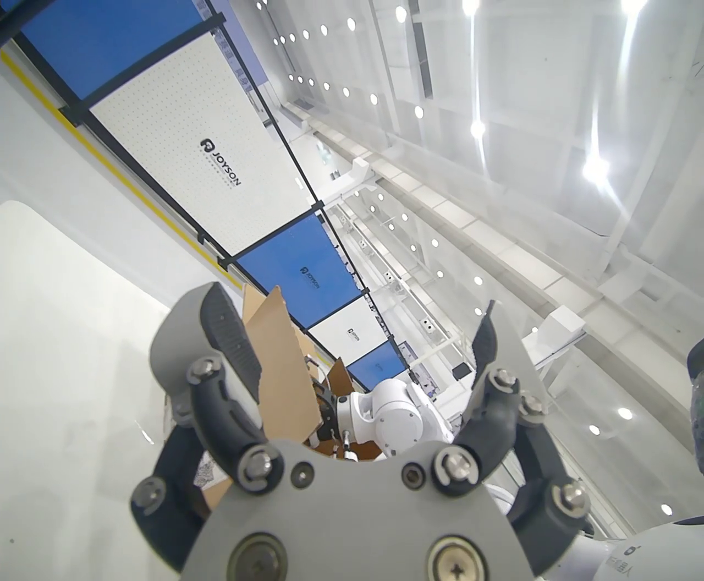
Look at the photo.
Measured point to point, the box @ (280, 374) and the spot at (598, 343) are 30.1 ft apart.
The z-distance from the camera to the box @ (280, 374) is 1.2 ft.
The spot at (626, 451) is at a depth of 22.2 ft.
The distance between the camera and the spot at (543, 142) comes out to 21.3 ft.
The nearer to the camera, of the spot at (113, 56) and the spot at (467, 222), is the spot at (113, 56).
